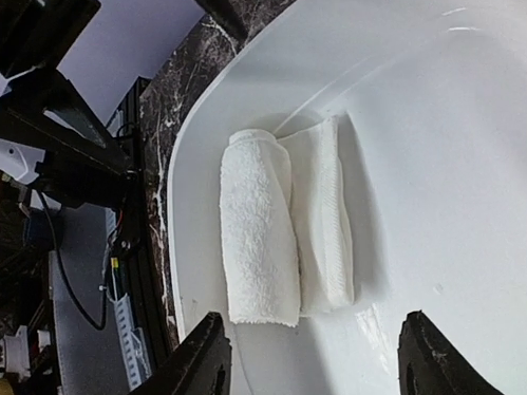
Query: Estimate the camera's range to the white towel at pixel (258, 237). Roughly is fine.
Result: 0.21 m
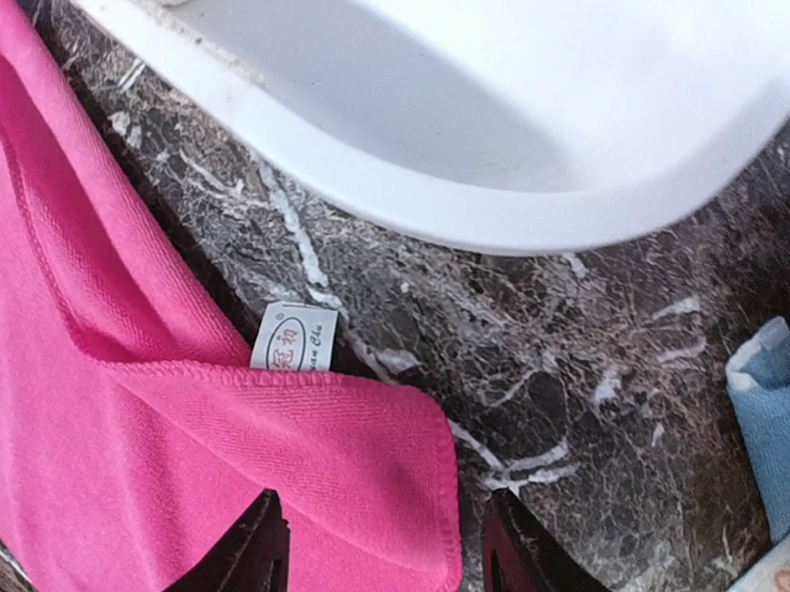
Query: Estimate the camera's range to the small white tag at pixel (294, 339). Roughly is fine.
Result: 0.13 m
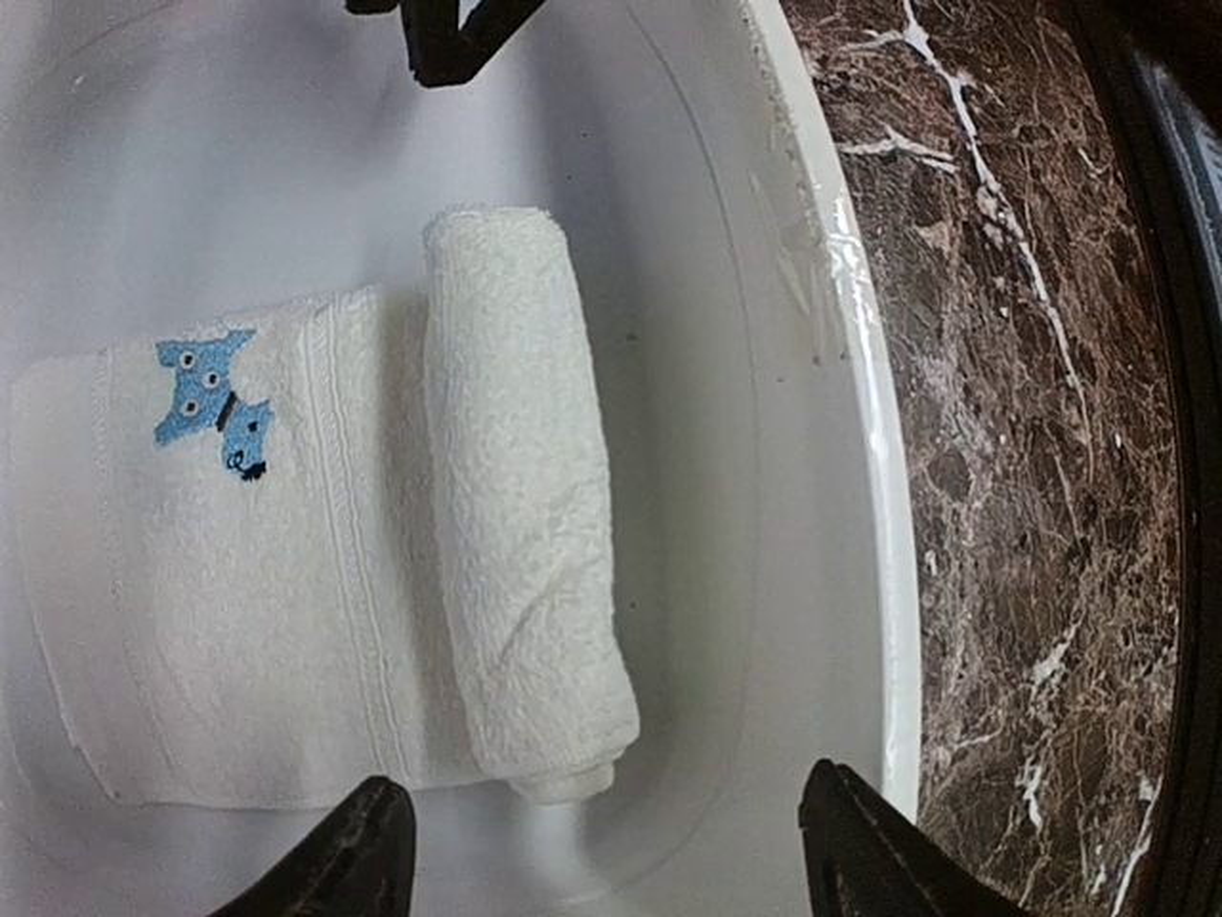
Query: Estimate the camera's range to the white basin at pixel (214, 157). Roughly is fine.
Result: 0.18 m
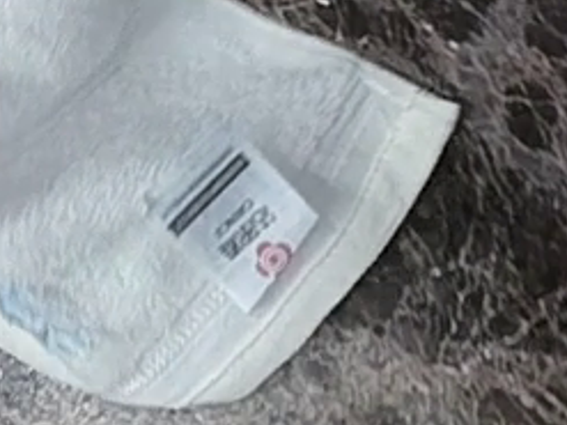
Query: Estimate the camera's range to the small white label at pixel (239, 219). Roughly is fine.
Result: 0.20 m
